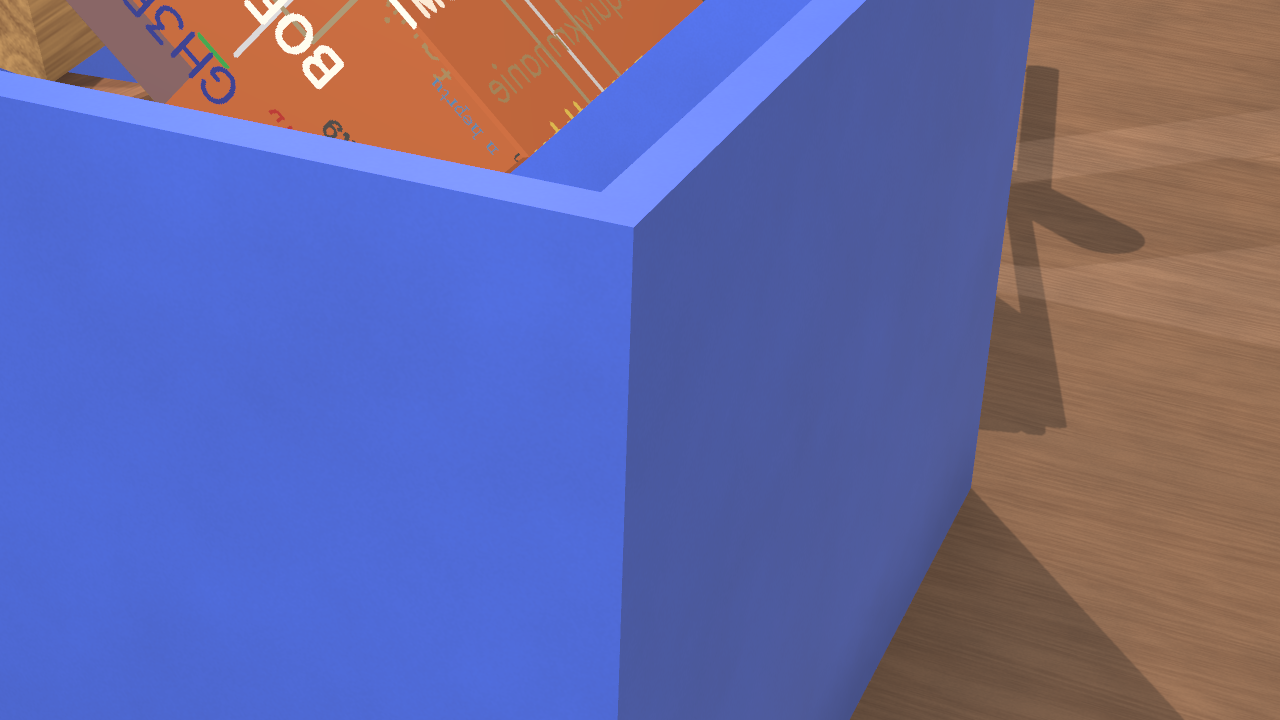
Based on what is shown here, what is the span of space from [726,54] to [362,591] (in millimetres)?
293

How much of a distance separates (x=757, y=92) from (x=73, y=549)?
160mm

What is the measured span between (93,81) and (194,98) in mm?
215

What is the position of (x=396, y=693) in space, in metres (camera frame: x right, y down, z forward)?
(-0.045, 0.062, 0.377)

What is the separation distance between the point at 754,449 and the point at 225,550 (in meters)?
0.105

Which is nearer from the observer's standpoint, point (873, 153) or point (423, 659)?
point (423, 659)

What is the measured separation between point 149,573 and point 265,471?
0.042m

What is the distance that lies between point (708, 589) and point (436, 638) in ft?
0.190

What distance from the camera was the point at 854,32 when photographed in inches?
16.02

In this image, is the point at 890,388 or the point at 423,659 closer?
the point at 423,659

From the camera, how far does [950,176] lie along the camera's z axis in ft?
1.722

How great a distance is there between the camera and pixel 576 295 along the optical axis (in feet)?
1.054

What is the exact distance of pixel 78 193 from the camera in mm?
353

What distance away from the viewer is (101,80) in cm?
62.4

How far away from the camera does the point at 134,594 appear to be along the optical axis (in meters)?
0.393

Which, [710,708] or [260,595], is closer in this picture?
[260,595]

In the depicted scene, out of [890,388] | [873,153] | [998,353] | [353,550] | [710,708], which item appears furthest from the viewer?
[998,353]

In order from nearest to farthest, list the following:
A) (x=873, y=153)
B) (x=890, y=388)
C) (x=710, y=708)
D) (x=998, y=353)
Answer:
(x=710, y=708)
(x=873, y=153)
(x=890, y=388)
(x=998, y=353)

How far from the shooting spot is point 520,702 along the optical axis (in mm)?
365

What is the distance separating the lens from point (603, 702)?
1.173 feet

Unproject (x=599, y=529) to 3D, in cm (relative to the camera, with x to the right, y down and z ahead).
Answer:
(-0.7, 2.9, 34.0)

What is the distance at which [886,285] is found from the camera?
48.3 centimetres

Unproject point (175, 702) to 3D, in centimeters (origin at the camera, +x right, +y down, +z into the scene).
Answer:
(-9.3, 6.8, 40.2)
